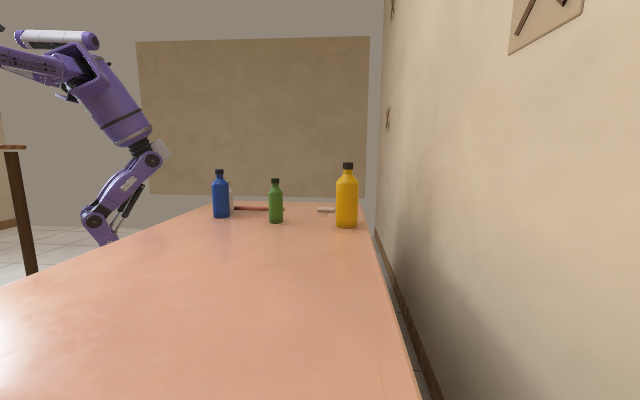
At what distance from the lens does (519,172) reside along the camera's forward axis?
51.8 centimetres

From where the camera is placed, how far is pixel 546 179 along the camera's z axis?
449 millimetres

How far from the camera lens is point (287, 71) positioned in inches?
185.32

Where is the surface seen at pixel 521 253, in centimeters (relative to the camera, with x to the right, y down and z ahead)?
(35.7, 9.5, 50.7)

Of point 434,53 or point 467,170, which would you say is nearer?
point 467,170

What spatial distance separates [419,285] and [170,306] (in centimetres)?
93.1

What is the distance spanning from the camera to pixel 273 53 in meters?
4.677

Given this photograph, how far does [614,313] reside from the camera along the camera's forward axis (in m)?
0.333

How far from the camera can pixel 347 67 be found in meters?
4.621

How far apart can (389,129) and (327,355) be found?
1.803 metres

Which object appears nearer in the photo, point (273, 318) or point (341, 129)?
point (273, 318)

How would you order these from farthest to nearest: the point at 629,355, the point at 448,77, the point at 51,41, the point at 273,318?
the point at 51,41 > the point at 448,77 > the point at 273,318 > the point at 629,355

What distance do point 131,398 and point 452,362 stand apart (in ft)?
2.580

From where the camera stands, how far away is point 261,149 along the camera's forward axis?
496.4 centimetres

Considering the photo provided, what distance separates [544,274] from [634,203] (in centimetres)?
17.7

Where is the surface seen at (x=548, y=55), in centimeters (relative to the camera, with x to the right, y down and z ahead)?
(35.9, -22.7, 45.0)

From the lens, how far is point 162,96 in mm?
4947

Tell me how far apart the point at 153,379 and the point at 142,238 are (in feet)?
2.405

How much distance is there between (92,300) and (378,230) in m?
2.168

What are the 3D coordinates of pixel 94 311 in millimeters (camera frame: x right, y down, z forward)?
(-433, 214, 550)

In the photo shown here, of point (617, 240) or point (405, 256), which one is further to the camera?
point (405, 256)

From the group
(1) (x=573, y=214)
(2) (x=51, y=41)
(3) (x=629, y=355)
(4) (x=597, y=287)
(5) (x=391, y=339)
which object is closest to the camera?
(3) (x=629, y=355)

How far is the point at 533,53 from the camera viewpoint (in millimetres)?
486
